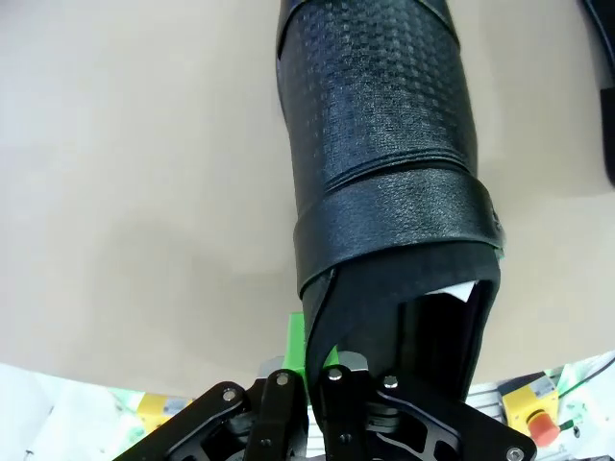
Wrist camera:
- Say the depth of the surface at <444, 247>.
[A] 2cm
[B] 1cm
[C] 9cm
[D] 5cm
- [C]
- which is nearer, the surface at <388, 363> or the surface at <557, 258>
[A] the surface at <388, 363>
[B] the surface at <557, 258>
- [A]
- By how much does the camera's distance to the surface at <97, 290> exceed its distance to the surface at <391, 46>?
[A] 2cm
[B] 5cm
[C] 10cm
- [C]
- Distance of the surface at <126, 68> from camera < 8cm?
[A] No
[B] Yes
- [A]
- Is the surface at <184, 144> less than 10cm away from where the picture was taken?
[A] No
[B] Yes
- [A]
